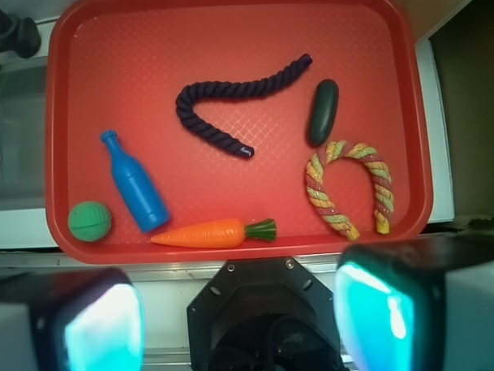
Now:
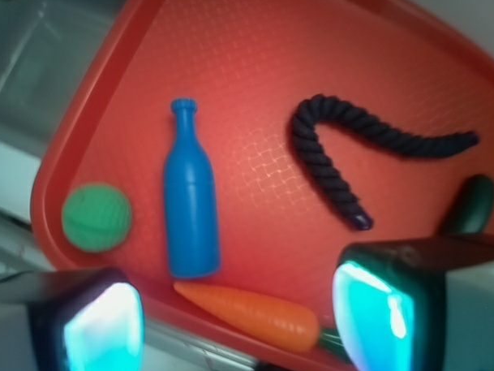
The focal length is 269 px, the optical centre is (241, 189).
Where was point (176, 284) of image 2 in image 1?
[152, 238]
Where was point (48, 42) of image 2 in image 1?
[14, 135]
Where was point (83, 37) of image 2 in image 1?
[33, 121]
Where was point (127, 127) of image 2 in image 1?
[84, 162]
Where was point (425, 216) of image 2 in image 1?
[293, 128]
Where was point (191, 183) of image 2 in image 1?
[130, 176]
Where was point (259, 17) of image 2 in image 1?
[131, 53]
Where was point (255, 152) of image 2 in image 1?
[164, 141]
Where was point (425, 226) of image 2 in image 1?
[293, 135]
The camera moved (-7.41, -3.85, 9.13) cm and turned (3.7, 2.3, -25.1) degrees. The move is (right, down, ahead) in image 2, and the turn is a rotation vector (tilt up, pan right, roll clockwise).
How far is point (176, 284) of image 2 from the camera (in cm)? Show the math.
Match in image 1: (152, 238)
Lens distortion: small
With the camera's turn undone = (152, 238) rotated by (-3.7, -2.3, 25.1) degrees = (123, 210)
Parallax in y = 210 - 284 = -74 px
Pixels from centre = 210 - 189 = 21 px
Depth = (focal length · move down - pixels from centre · move ahead) / parallax = (269 · (-3.85) - 21 · 9.13) / (-74) = (-1035.65 - 191.73) / (-74) = -1227.38 / (-74) = 16.6 cm
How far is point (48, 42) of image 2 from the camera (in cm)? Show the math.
Match in image 1: (14, 135)
Lens distortion: too large to triangulate
Depth by eye ≈ 18.1 cm
